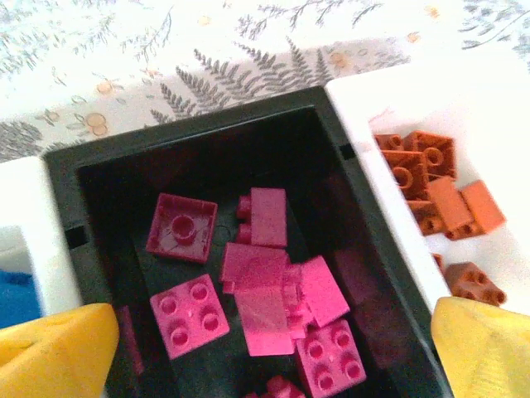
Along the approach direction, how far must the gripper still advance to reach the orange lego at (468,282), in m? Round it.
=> About 0.09 metres
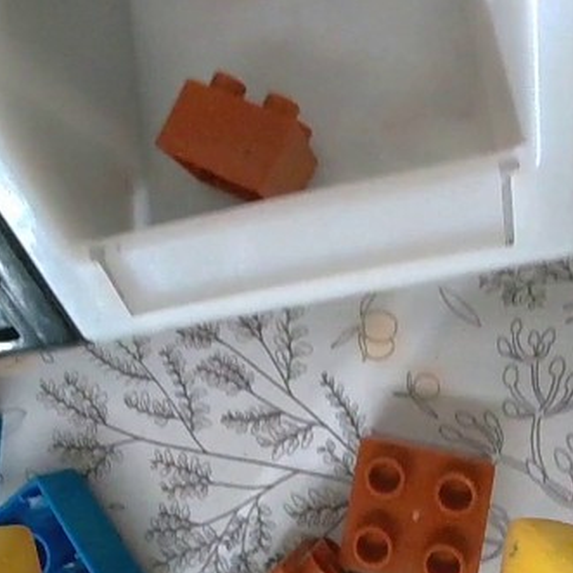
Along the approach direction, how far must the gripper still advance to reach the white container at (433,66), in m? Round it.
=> About 0.13 metres
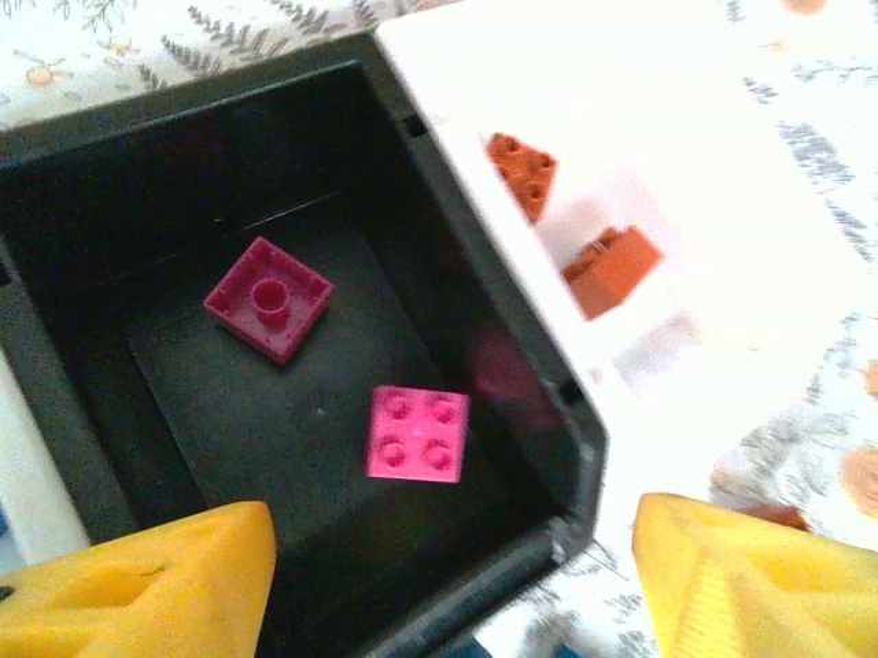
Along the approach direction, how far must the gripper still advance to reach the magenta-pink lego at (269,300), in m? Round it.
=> About 0.11 metres
